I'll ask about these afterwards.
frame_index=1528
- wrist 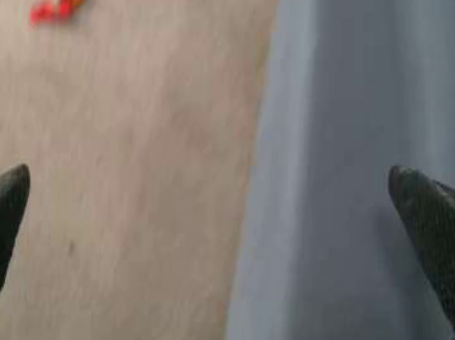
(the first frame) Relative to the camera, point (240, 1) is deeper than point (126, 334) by 10.0 inches.
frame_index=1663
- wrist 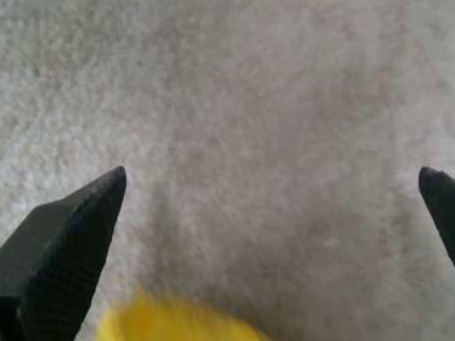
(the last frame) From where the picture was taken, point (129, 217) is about 5.4 inches away.
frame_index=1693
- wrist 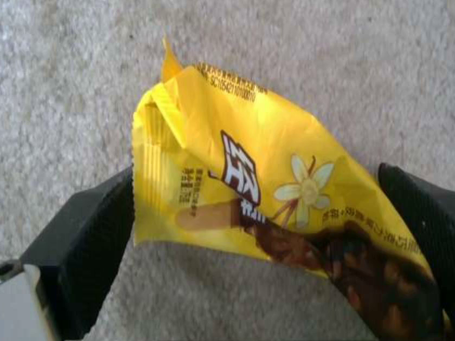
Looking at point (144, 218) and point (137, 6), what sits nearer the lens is point (144, 218).
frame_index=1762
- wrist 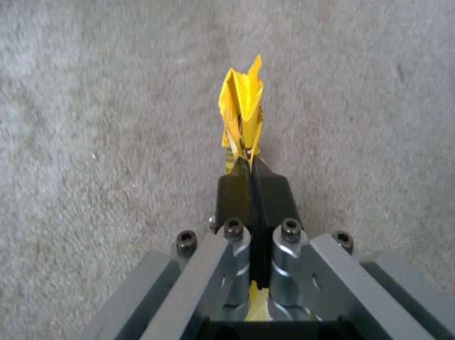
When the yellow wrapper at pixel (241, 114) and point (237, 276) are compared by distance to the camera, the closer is point (237, 276).
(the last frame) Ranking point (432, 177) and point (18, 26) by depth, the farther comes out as point (432, 177).
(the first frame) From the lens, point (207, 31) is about 23.4 inches away.
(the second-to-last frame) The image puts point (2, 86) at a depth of 4.6 inches.
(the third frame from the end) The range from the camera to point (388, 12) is 5.9 inches.
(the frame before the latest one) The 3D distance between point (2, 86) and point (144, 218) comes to 3.2 inches.
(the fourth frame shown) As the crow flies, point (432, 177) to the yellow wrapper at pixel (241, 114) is 7.3 inches.
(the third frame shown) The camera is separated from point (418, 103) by 5.1 inches.
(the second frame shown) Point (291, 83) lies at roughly 5.6 inches from the camera.
